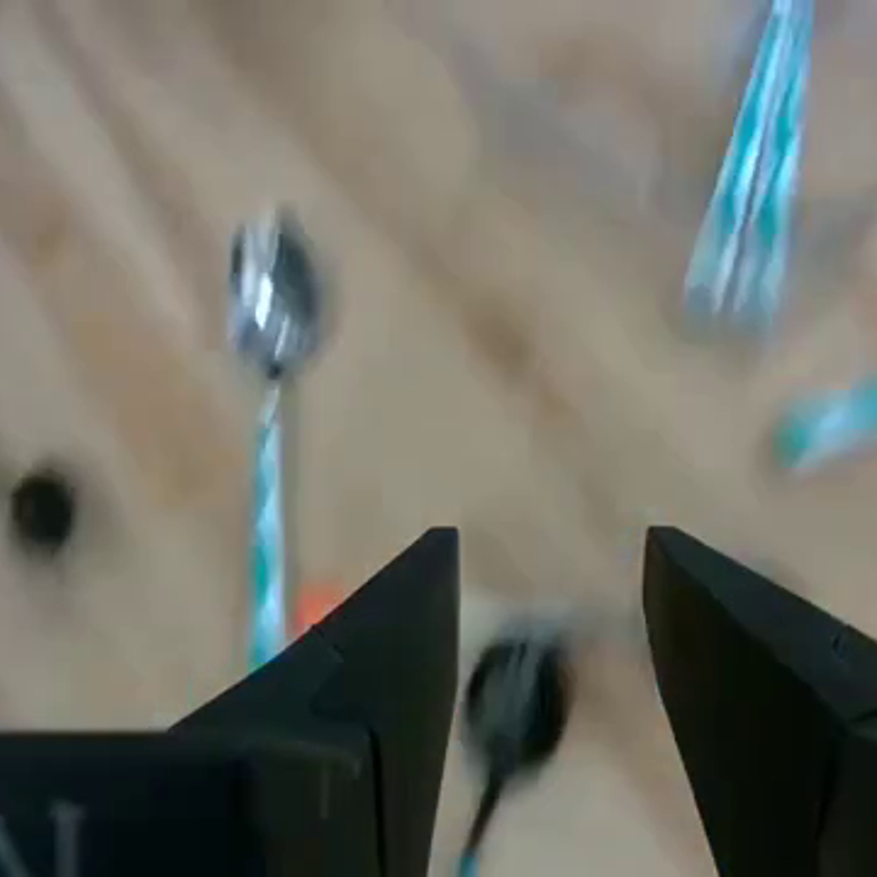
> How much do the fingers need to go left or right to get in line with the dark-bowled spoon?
left 0.5 centimetres
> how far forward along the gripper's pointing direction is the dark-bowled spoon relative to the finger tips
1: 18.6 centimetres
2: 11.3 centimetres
2
